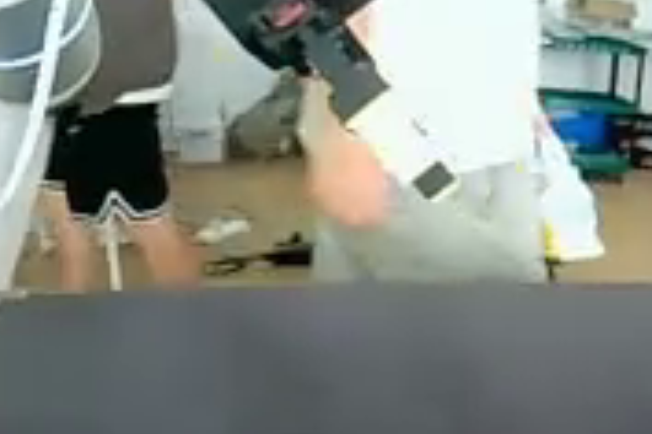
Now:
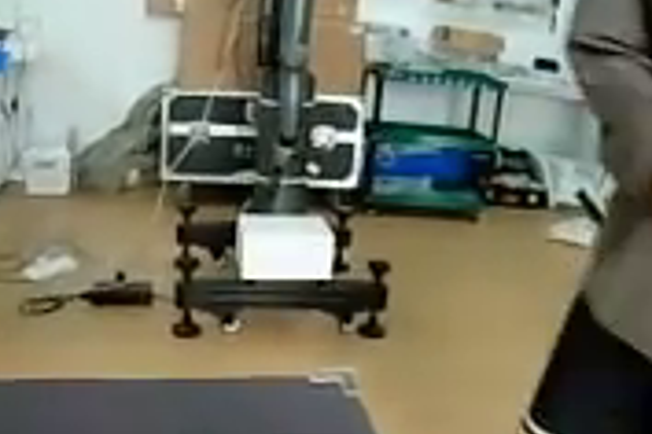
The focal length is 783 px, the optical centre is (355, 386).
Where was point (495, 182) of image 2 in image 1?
[635, 145]
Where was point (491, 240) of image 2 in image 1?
[637, 201]
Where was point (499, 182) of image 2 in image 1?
[639, 145]
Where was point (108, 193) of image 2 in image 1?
[260, 160]
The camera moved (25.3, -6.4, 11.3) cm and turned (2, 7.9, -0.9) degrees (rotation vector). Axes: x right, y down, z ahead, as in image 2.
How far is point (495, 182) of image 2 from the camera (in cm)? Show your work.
Match in image 1: (635, 145)
Lens distortion: too large to triangulate
Estimated depth ≈ 404.6 cm
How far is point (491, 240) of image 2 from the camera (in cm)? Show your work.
Match in image 1: (637, 201)
Lens distortion: too large to triangulate
Estimated depth ≈ 353.4 cm
